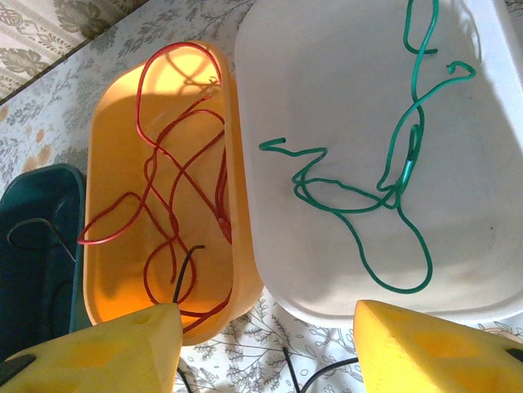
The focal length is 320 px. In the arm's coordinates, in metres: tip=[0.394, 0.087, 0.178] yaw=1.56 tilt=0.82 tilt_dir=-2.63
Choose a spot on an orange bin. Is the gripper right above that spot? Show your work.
Orange bin: at (182, 75)
Where the gripper would land: (369, 291)
Offset right in the picture ≈ -0.147 m
Offset up in the picture ≈ 0.201 m
Picture right, in the arm's axes = (cos(yaw), sin(yaw)) = (cos(1.56), sin(1.56)) = (0.011, 1.000)
Picture up, in the arm's axes = (-sin(yaw), cos(yaw)) = (-1.000, 0.011)
Move = offset right × picture right + offset up × picture up = -0.147 × (0.011, 1.000) + 0.201 × (-1.000, 0.011) = (-0.203, -0.145) m
Goal = tip + move = (0.394, 0.087) + (-0.203, -0.145) = (0.191, -0.058) m
Length of the move = √((-0.203)² + (-0.145)²) = 0.249 m
Lined up (within 0.02 m)? 0.249 ≥ 0.02, so no
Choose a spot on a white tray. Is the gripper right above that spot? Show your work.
White tray: at (324, 67)
Where the gripper would land: (369, 291)
Offset right in the picture ≈ -0.018 m
Offset up in the picture ≈ 0.187 m
Picture right, in the arm's axes = (cos(yaw), sin(yaw)) = (cos(1.56), sin(1.56)) = (0.011, 1.000)
Picture up, in the arm's axes = (-sin(yaw), cos(yaw)) = (-1.000, 0.011)
Move = offset right × picture right + offset up × picture up = -0.018 × (0.011, 1.000) + 0.187 × (-1.000, 0.011) = (-0.187, -0.016) m
Goal = tip + move = (0.394, 0.087) + (-0.187, -0.016) = (0.207, 0.071) m
Length of the move = √((-0.187)² + (-0.016)²) = 0.188 m
Lined up (within 0.02 m)? 0.188 ≥ 0.02, so no
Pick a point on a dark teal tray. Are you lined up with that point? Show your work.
Dark teal tray: at (41, 280)
Where the gripper would land: (369, 291)
Offset right in the picture ≈ -0.393 m
Offset up in the picture ≈ 0.013 m
Picture right, in the arm's axes = (cos(yaw), sin(yaw)) = (cos(1.56), sin(1.56)) = (0.011, 1.000)
Picture up, in the arm's axes = (-sin(yaw), cos(yaw)) = (-1.000, 0.011)
Move = offset right × picture right + offset up × picture up = -0.393 × (0.011, 1.000) + 0.013 × (-1.000, 0.011) = (-0.017, -0.393) m
Goal = tip + move = (0.394, 0.087) + (-0.017, -0.393) = (0.377, -0.306) m
Length of the move = √((-0.017)² + (-0.393)²) = 0.393 m
Lined up (within 0.02 m)? 0.393 ≥ 0.02, so no
